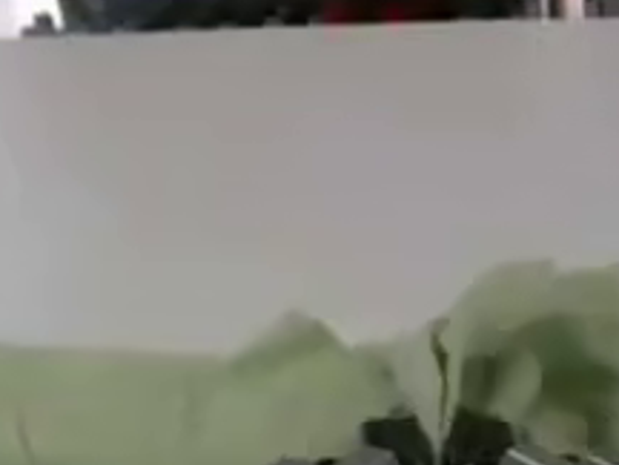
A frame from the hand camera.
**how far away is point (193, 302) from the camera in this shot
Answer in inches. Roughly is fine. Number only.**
15

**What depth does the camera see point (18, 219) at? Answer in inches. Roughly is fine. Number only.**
19

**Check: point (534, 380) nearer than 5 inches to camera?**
no

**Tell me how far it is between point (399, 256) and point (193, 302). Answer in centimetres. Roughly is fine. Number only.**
8

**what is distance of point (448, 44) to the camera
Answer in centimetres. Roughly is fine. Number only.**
57

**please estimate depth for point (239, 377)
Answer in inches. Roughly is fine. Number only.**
12

